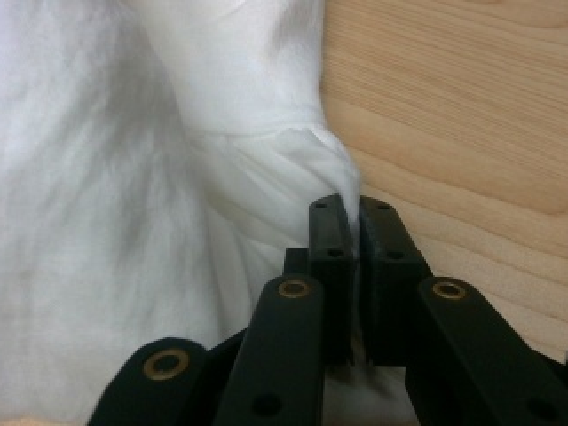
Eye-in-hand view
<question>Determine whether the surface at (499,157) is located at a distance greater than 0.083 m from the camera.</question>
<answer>Yes.</answer>
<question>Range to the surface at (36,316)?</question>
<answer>Approx. 0.090 m.</answer>
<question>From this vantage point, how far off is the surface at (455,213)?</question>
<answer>Approx. 0.125 m.</answer>
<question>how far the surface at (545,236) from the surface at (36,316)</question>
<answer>Approx. 0.145 m.</answer>
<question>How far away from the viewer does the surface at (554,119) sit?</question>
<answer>Approx. 0.142 m.</answer>
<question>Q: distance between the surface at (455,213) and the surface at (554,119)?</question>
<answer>Approx. 0.063 m.</answer>
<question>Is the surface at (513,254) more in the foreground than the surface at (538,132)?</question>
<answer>Yes.</answer>
